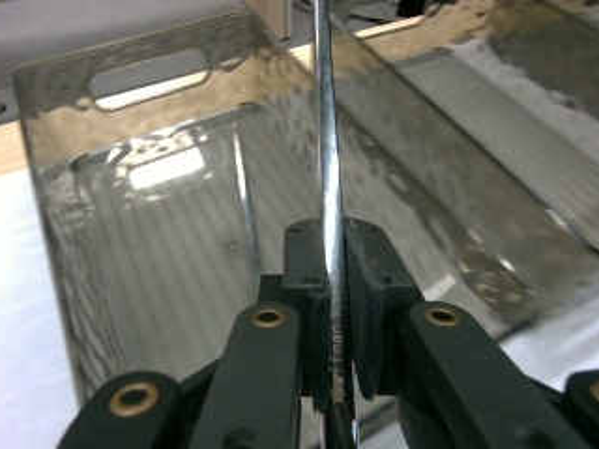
The photo places the spot at pixel (392, 148) at a depth of 266 mm.
The camera sees the spot at pixel (92, 418) at a depth of 52 mm.
Relative to the camera, the spot at pixel (422, 131) sits at a depth of 232 mm.
In the real scene, the spot at pixel (392, 148) and the spot at pixel (313, 264) are separated by 198 mm, point to point.
In the real scene, the spot at pixel (137, 251) and the spot at pixel (422, 131) are separated by 182 mm, point to point.
The difference in camera distance, the spot at pixel (571, 137) minus the spot at pixel (137, 251), is 62 mm.
Along the camera's viewing axis, the spot at pixel (313, 264) is 86 mm out.
Seen from the camera, the spot at pixel (2, 34) lies at a depth of 1747 mm.
